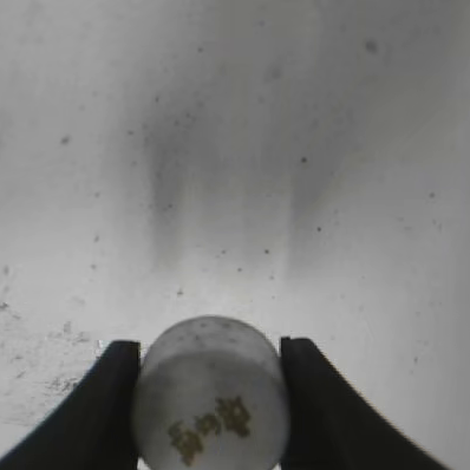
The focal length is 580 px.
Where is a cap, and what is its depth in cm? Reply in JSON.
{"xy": [211, 405], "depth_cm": 9.9}
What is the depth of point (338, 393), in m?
0.09
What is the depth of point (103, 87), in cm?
13.4
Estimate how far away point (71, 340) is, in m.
0.16
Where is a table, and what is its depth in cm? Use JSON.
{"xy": [369, 177], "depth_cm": 13.9}
